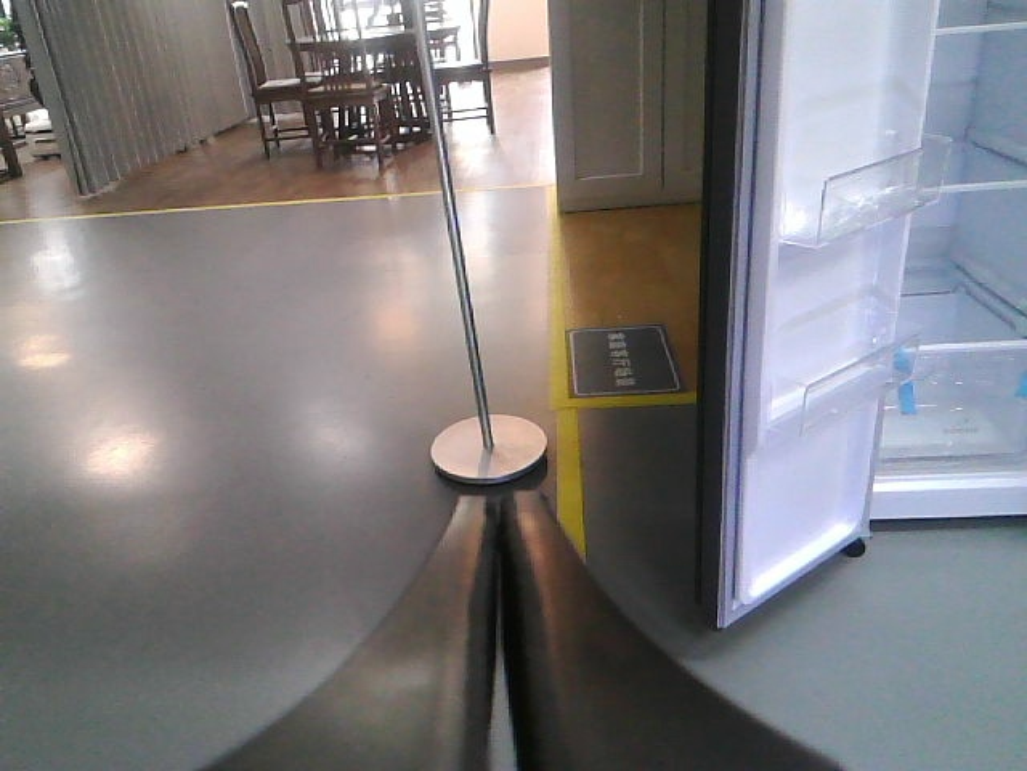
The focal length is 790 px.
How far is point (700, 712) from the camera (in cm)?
6.4
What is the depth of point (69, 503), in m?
1.88
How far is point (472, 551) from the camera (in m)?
0.09
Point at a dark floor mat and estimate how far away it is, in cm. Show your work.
Pixel: (625, 358)
Edges: (568, 364), (672, 358)
Span in pixels = √((672 − 568)² + (364 − 358)²) = 104 px
Physical span ≈ 29.4 cm
Depth = focal length × physical span ÷ span in pixels = 790 × 29.4 ÷ 104 = 223.3 cm
